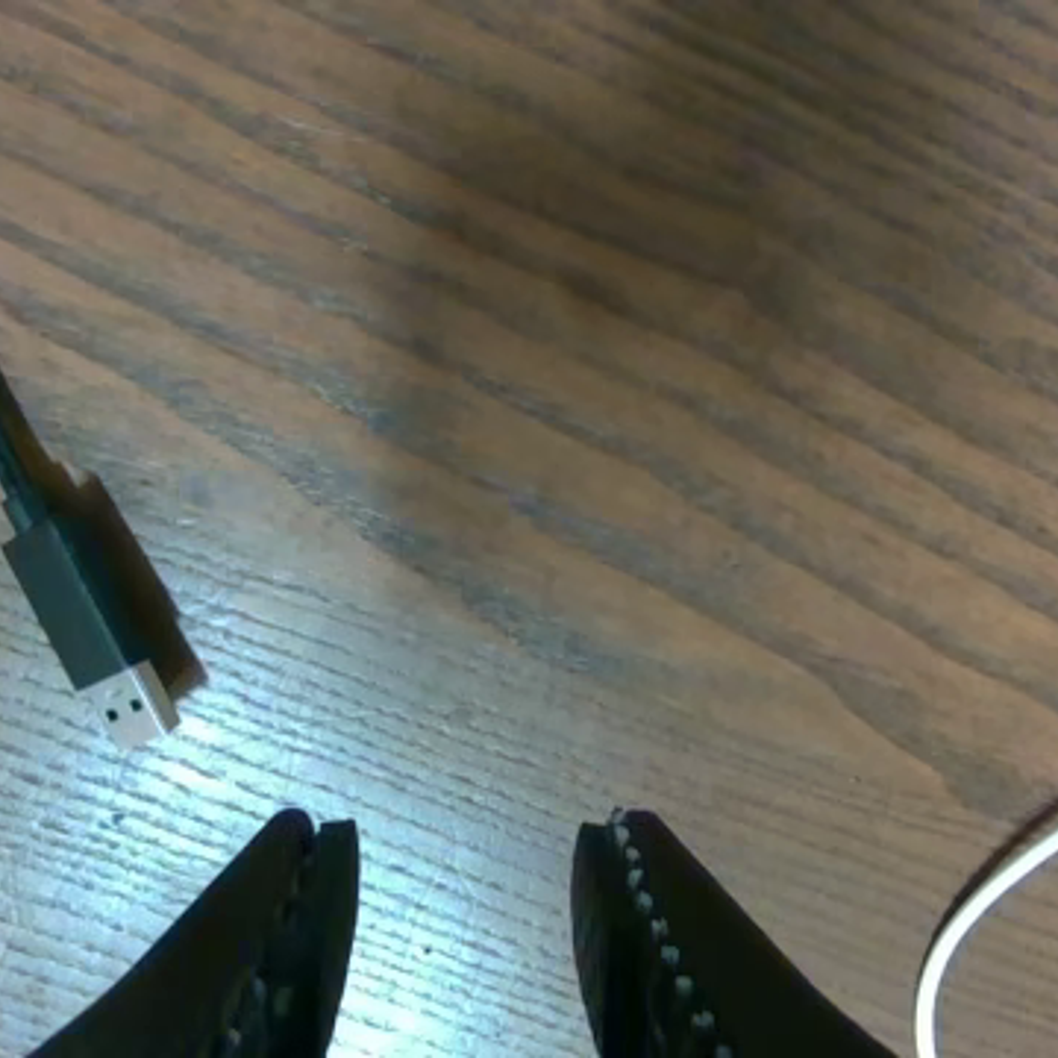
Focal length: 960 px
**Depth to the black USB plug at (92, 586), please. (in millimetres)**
About 153 mm

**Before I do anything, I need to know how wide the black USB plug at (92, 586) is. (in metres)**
About 0.020 m

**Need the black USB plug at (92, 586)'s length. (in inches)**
About 1.6 in

